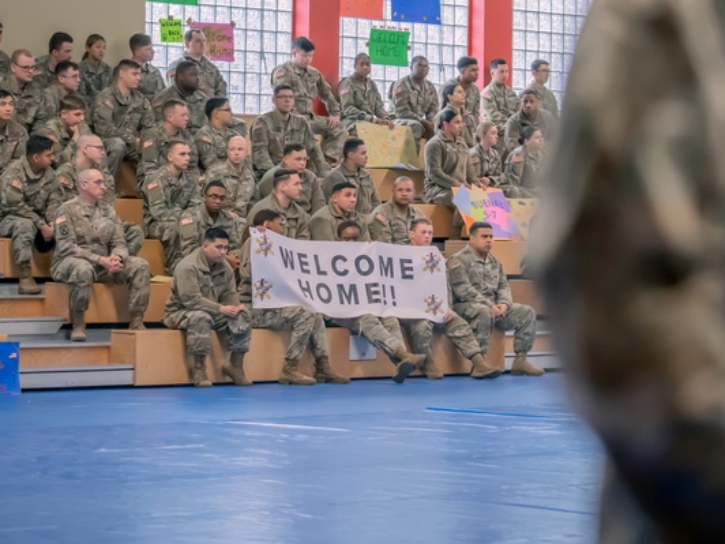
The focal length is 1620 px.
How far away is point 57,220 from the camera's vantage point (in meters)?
14.4

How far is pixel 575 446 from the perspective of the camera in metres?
9.86

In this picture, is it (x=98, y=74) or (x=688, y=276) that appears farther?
(x=98, y=74)

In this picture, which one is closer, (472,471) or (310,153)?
(472,471)

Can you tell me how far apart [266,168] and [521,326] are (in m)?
3.18

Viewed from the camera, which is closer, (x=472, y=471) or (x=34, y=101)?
(x=472, y=471)

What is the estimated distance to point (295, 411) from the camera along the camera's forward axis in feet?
39.4

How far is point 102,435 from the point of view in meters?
10.3

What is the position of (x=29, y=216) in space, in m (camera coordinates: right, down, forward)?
(-3.02, -0.51, 15.05)

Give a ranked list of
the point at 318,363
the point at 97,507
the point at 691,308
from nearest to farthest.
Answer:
the point at 691,308
the point at 97,507
the point at 318,363

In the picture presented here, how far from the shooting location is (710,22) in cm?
109

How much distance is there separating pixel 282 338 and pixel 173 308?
1.12 meters

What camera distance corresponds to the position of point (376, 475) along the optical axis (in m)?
8.45

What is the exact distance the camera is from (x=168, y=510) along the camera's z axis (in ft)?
24.0

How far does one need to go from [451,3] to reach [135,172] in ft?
20.4

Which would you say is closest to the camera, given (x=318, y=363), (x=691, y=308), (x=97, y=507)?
(x=691, y=308)

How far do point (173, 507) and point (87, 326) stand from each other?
742 centimetres

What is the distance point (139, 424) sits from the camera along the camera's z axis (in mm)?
10968

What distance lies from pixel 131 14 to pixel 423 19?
416 cm

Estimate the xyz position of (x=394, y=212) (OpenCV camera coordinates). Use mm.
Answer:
(320, -599, 16265)

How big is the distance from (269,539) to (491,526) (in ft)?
3.06

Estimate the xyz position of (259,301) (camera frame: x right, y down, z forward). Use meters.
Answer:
(-0.91, 0.26, 14.61)

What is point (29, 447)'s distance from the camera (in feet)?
31.6
